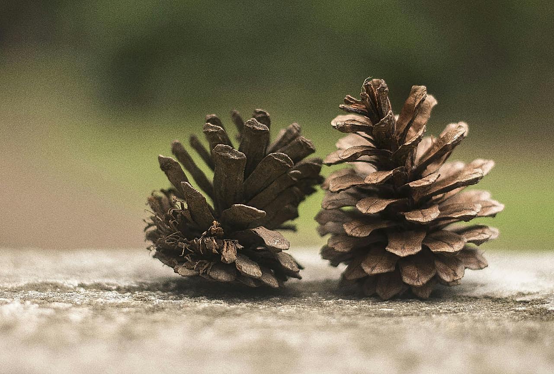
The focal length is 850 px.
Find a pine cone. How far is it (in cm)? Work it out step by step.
Pixel: (401, 198)
Opposite edges: (376, 80), (424, 298)
Span in pixels = sqrt((424 - 376)^2 + (298 - 80)^2) = 223 px
Real span: about 6.0 cm
Depth = focal length * real span / span in pixels = 850 * 6.0 / 223 = 22.9 cm
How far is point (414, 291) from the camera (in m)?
0.226
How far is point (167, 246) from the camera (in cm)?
22.5
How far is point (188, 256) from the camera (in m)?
0.222
